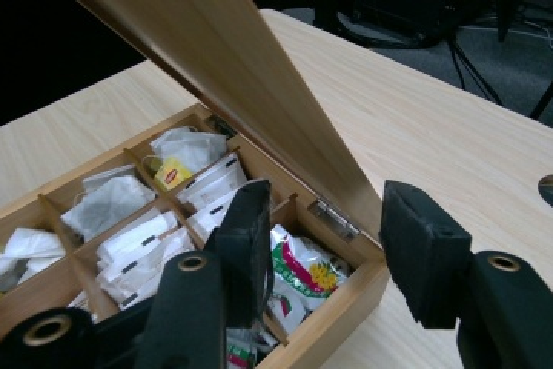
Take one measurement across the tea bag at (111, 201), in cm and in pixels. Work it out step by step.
Physical span ≈ 5.8 cm
Edge pixels: (72, 227), (141, 183)
Apparent span = √((141 − 72)² + (227 − 183)²) = 82 px
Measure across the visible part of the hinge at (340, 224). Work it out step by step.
Physical span ≈ 3.5 cm
Edge pixels: (315, 203), (354, 236)
Apparent span = √((354 − 315)² + (236 − 203)²) = 51 px
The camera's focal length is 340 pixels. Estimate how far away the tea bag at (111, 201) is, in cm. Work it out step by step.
Distance = focal length × physical span / apparent span = 340 × 5.8 / 82 = 24.0 cm
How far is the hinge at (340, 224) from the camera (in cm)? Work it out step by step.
Distance = focal length × physical span / apparent span = 340 × 3.5 / 51 = 23.3 cm
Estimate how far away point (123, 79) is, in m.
0.491
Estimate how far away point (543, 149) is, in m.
0.352
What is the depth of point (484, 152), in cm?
35.3
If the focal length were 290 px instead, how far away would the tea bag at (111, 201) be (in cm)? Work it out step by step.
Distance = focal length × physical span / apparent span = 290 × 5.8 / 82 = 20.5 cm
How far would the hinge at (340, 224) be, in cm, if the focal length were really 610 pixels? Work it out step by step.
Distance = focal length × physical span / apparent span = 610 × 3.5 / 51 = 41.9 cm
